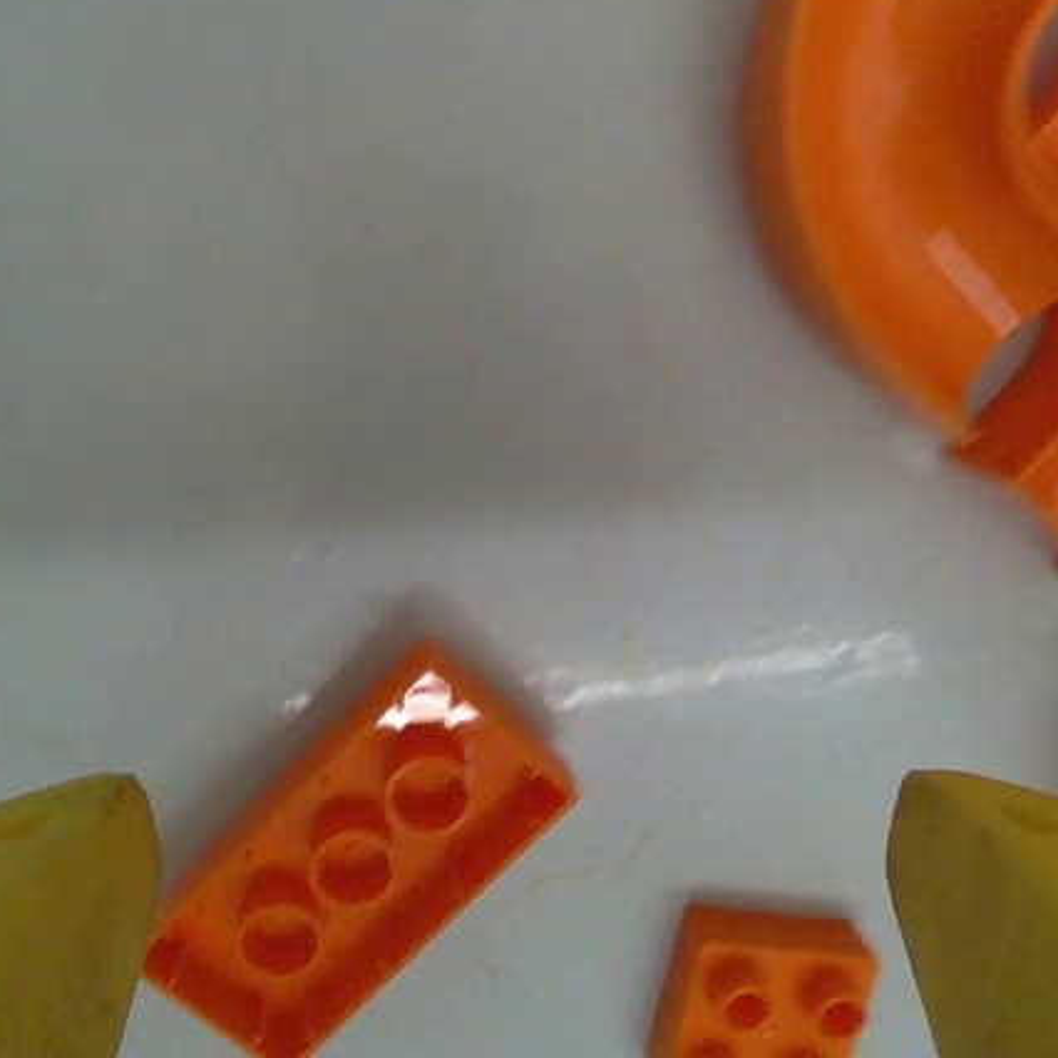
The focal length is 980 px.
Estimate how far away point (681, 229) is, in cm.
13.9
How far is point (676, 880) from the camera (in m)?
0.161
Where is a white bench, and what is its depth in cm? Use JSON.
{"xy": [207, 239], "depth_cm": 13.2}
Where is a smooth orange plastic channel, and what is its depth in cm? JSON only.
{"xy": [1026, 239], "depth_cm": 13.1}
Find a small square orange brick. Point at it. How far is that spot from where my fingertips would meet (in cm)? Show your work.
Where the fingertips would meet: pixel (521, 824), depth ≈ 9.4 cm
Small square orange brick: pixel (766, 997), depth ≈ 15.4 cm
Ahead = object depth − fingertip depth = 15.4 − 9.4 = 6.0 cm
Right of the fingertips ≈ 4.0 cm
Down from the fingertips ≈ 5.0 cm
Total distance = √(ahead² + right² + down²) = √(6.0² + 4.0² + 5.0²) = 8.8 cm
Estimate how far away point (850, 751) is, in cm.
15.9
